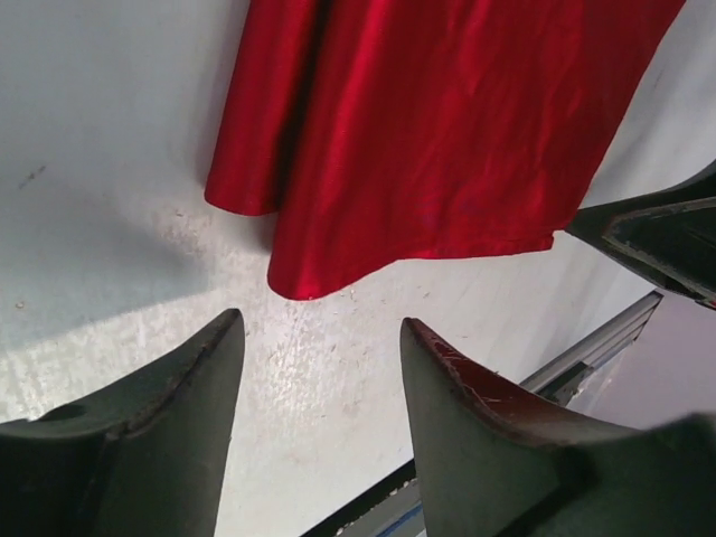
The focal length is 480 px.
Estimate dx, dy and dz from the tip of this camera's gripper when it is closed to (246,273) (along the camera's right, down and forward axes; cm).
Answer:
(-2.6, -1.7, 1.2)

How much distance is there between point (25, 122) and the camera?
9.7cm

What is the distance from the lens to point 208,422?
4.13 inches

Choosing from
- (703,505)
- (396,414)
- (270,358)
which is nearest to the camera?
(703,505)

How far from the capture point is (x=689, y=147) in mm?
431

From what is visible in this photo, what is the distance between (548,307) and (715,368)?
0.43 metres

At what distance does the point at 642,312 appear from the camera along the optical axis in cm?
65.4

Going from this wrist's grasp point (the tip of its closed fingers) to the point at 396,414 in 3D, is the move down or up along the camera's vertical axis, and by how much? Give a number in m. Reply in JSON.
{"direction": "down", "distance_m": 0.073}

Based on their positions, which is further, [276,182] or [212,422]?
[276,182]

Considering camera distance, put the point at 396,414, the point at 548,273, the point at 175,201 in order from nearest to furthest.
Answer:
1. the point at 175,201
2. the point at 396,414
3. the point at 548,273

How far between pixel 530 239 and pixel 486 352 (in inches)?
4.29

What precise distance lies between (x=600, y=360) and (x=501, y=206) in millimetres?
455

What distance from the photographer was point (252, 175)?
13.2 cm

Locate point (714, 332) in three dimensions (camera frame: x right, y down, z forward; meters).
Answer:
(0.469, 0.085, 0.661)

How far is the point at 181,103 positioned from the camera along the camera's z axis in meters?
0.12

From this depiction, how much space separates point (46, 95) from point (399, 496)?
373mm

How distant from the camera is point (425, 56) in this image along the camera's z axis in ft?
0.53

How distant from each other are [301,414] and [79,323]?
0.409 feet

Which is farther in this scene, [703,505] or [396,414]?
[396,414]

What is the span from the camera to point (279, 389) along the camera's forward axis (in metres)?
0.21

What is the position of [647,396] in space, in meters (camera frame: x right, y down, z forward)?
(0.430, 0.191, 0.741)

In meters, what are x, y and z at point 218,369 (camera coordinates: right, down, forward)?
(-0.034, 0.024, 0.114)

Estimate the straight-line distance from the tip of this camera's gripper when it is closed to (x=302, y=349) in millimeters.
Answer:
58

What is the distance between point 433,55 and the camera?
163 millimetres

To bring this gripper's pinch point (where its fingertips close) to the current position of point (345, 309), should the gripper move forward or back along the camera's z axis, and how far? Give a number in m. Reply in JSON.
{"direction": "forward", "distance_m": 0.060}

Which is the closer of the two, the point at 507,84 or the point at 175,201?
the point at 175,201

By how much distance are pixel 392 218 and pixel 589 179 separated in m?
0.16
